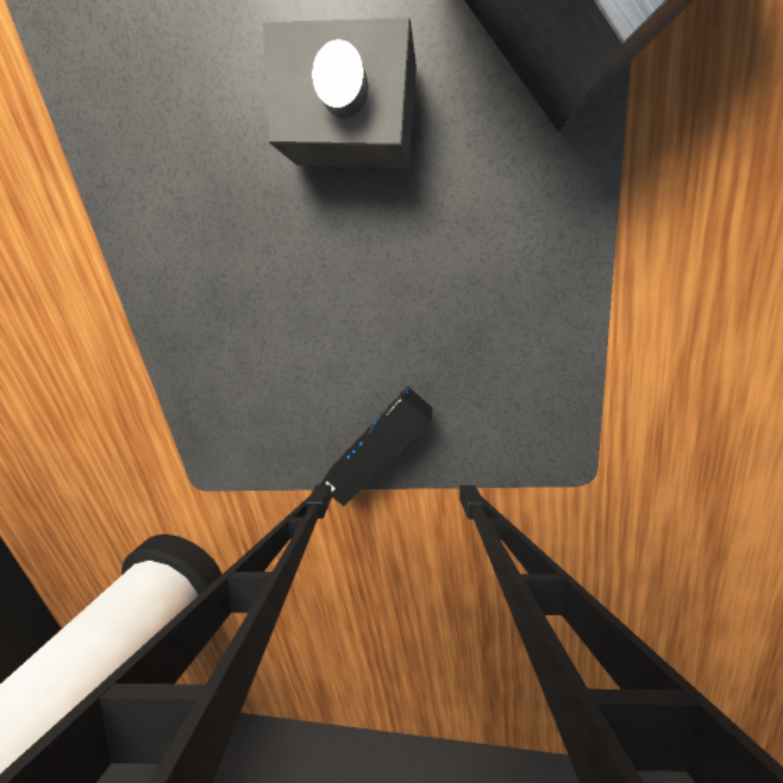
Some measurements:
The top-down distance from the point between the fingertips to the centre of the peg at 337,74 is 17 cm.
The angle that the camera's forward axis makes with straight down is 21°.
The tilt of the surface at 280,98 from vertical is 90°.
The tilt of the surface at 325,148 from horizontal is 88°.
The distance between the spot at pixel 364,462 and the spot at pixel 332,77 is 18 cm.
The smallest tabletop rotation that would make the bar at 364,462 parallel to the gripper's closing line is 50°.
